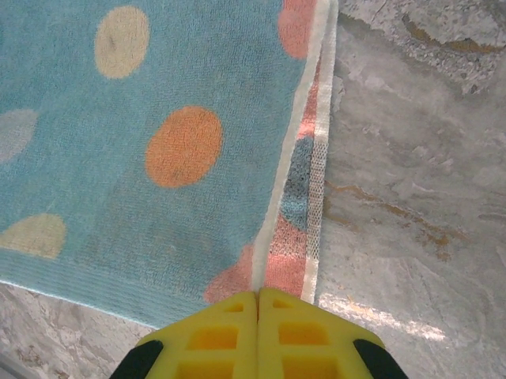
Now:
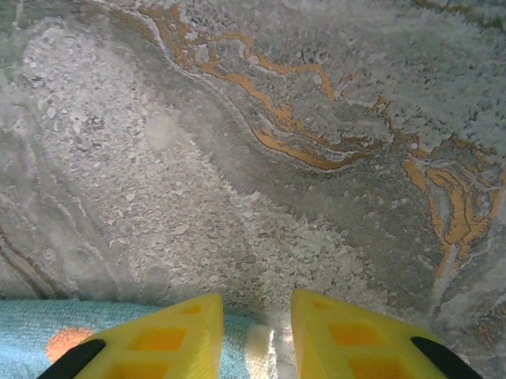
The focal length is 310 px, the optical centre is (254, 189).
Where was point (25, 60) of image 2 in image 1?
out of view
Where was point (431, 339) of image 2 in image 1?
on the gripper
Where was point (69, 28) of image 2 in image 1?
out of view
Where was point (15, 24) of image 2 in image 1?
out of view
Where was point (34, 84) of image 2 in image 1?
out of view
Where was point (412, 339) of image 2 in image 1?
on the gripper
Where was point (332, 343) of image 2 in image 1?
on the gripper
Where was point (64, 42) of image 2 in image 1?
out of view
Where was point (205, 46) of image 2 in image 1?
out of view
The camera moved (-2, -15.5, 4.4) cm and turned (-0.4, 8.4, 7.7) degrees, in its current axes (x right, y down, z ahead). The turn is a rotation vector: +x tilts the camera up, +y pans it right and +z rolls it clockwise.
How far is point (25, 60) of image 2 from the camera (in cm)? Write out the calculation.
Match in image 1: out of view, so can't triangulate
Depth by eye ≈ 11.7 cm
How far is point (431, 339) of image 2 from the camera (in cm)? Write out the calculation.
Match in image 1: it moves with the camera, so can't triangulate
Depth by eye ≈ 6.4 cm
